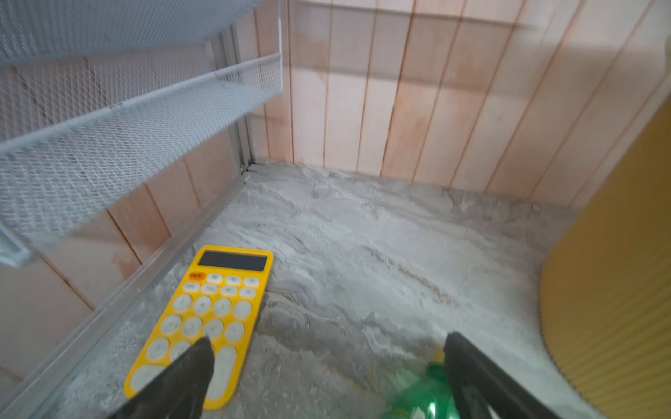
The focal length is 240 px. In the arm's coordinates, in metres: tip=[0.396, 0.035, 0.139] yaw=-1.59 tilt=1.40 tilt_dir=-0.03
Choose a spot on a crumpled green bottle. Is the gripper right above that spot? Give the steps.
Crumpled green bottle: at (418, 395)
Where the gripper would land: below the image
Error right in the image ≈ 0.067 m
Error up in the image ≈ 0.015 m
Image right, in the arm's axes = (cos(yaw), sin(yaw)) = (cos(-1.59), sin(-1.59)) = (-0.019, -1.000)
Image up, in the arm's axes = (-sin(yaw), cos(yaw)) = (1.000, -0.019)
Move = error right × image right + error up × image up = 0.067 × (-0.019, -1.000) + 0.015 × (1.000, -0.019) = (0.014, -0.067) m
Target = tip + move = (0.396, 0.035) + (0.014, -0.067) = (0.410, -0.032) m
Length of the move = √(0.014² + (-0.067)²) = 0.068 m
Lined up (within 0.02 m)? 0.068 ≥ 0.02, so no
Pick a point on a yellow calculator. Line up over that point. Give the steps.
Yellow calculator: at (203, 318)
Where the gripper would land: below the image
Error right in the image ≈ -0.110 m
Error up in the image ≈ 0.078 m
Image right, in the arm's axes = (cos(yaw), sin(yaw)) = (cos(-1.59), sin(-1.59)) = (-0.019, -1.000)
Image up, in the arm's axes = (-sin(yaw), cos(yaw)) = (1.000, -0.019)
Move = error right × image right + error up × image up = -0.110 × (-0.019, -1.000) + 0.078 × (1.000, -0.019) = (0.080, 0.109) m
Target = tip + move = (0.396, 0.035) + (0.080, 0.109) = (0.476, 0.144) m
Length of the move = √(0.080² + 0.109²) = 0.135 m
Lined up already (within 0.02 m)? 0.135 ≥ 0.02, so no
